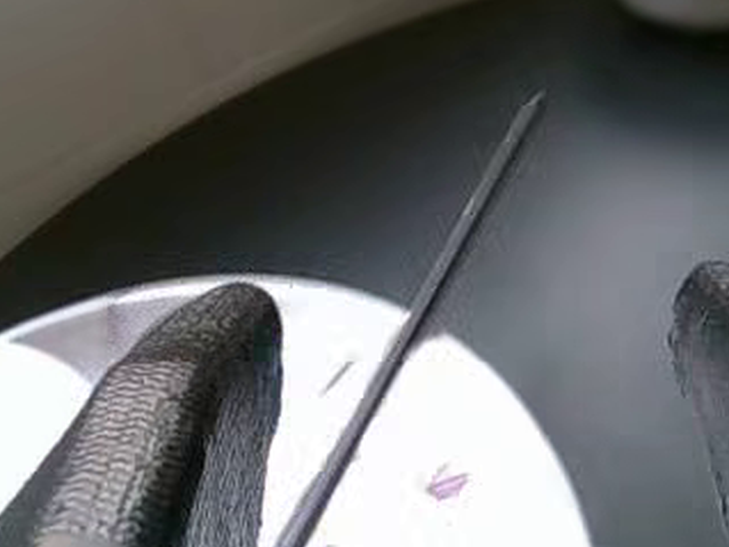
How much distance separates the camera from the spot at <492, 488> (cm)?
20.6
From where this photo was taken, how far away is the spot at <341, 326> (cm)?
25.3
quick check: the spot at <385, 24> or the spot at <257, 250> closer to cam?
spot at <257, 250>
The spot at <257, 250> is how far from the spot at <385, 24> (cm)?
21.1
what is distance of the spot at <595, 172> to the camera
In cm, please.
33.8
Find the distance between the spot at <97, 264> and the camera. In cm, please.
37.2
